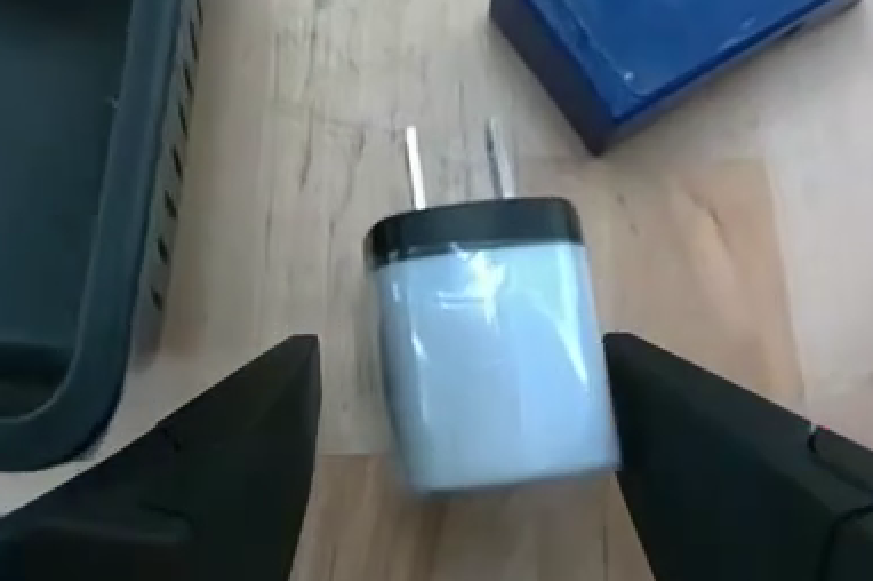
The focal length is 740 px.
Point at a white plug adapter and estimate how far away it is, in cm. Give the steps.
Location: (487, 369)
Opposite edges: (378, 318), (591, 290)
Apparent size = √((591 - 378)² + (318 - 290)²) = 215 px
Physical size ≈ 2.7 cm
Distance from the camera = focal length · physical size / apparent size = 740 · 2.7 / 215 = 9.3 cm
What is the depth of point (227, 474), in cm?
6.6
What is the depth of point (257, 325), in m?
0.117
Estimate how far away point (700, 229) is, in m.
0.122
